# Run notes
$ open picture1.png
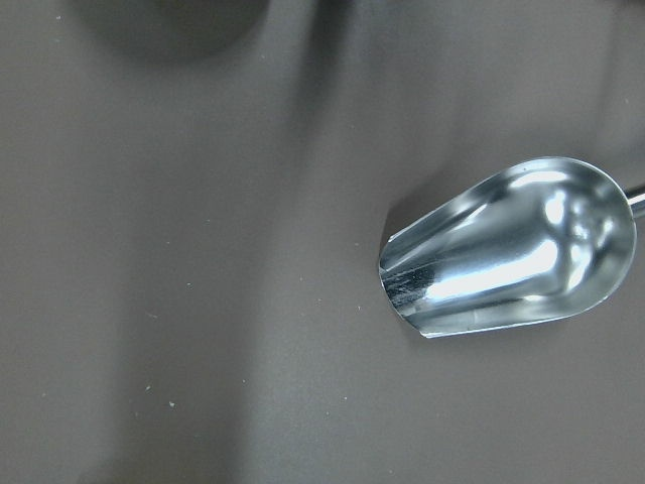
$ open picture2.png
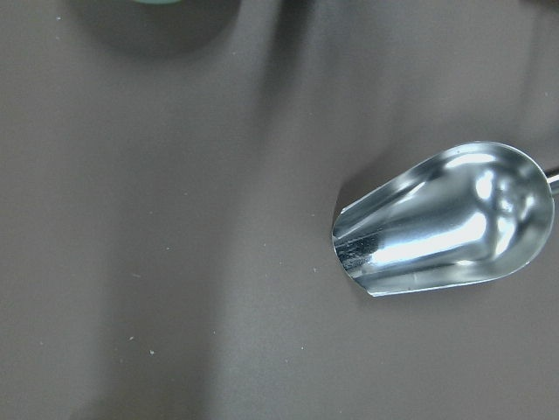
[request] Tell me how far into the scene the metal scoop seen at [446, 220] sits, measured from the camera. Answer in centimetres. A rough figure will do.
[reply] around 29 cm
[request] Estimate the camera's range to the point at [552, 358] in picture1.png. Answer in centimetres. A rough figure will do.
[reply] around 32 cm
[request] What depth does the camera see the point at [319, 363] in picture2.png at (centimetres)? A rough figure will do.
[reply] around 32 cm
